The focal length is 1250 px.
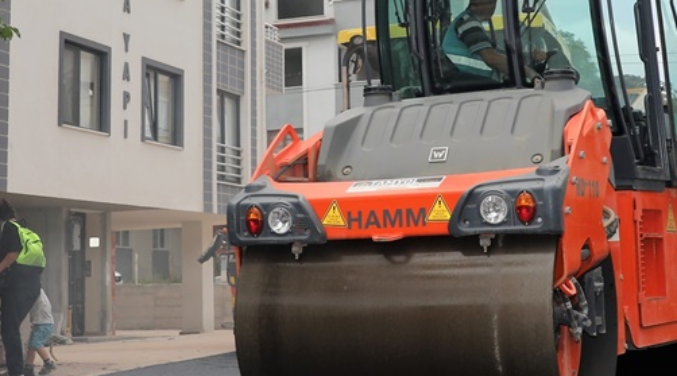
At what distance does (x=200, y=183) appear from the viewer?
22.1m

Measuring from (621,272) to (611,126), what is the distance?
101 centimetres

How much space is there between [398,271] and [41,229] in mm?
14607

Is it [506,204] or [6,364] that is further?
[6,364]

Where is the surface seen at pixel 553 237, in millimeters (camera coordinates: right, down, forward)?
(1003, 232, 5767)

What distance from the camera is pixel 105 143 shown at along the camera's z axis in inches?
755

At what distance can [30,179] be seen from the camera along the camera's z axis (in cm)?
1731

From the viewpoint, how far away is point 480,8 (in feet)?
23.7

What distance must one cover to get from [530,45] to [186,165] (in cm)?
1504

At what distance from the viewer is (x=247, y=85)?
24.1 meters

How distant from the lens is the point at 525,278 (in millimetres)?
5691

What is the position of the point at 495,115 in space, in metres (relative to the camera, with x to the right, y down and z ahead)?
(0.83, -0.38, 6.56)

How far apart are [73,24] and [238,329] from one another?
12989 mm

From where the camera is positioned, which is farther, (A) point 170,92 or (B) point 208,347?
(A) point 170,92

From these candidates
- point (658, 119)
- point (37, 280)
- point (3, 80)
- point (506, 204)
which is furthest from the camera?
point (3, 80)

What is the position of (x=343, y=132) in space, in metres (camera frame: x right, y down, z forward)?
(0.03, -0.30, 6.88)

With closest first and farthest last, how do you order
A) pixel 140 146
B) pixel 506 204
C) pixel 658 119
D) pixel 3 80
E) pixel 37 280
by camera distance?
pixel 506 204
pixel 658 119
pixel 37 280
pixel 3 80
pixel 140 146

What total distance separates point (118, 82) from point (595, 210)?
46.8 ft

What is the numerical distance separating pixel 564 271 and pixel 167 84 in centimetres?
1633

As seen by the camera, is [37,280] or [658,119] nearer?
[658,119]

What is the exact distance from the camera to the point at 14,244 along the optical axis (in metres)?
11.9

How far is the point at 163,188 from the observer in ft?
68.5

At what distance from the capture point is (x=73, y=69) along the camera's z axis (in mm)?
18666
